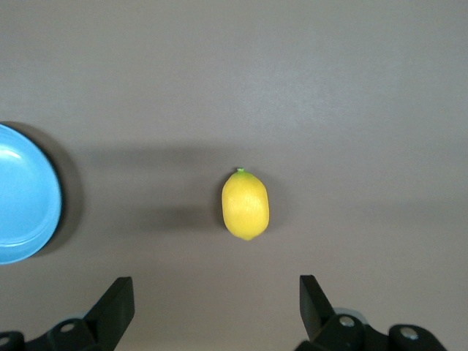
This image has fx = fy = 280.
Suppose the arm on whichever side of the frame is closer handles the blue plate at (30, 186). Is that the right-side arm? Answer: No.
If this photo were rotated 90 degrees clockwise, would the blue plate at (30, 186) end up nearer the top or bottom? Answer: Top.
